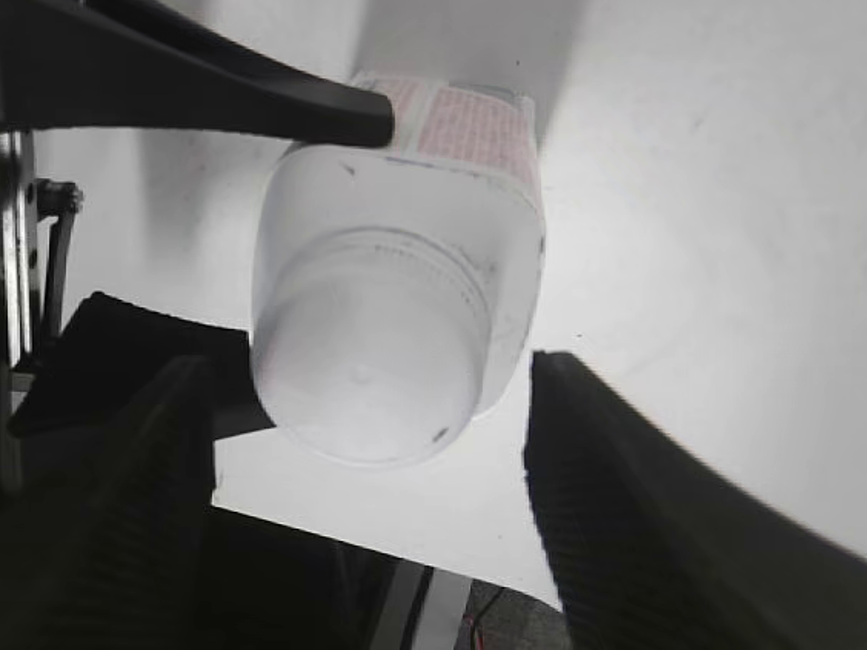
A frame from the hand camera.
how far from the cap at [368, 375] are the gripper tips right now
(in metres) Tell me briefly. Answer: Right now, the cap at [368, 375] is 0.006m from the gripper tips.
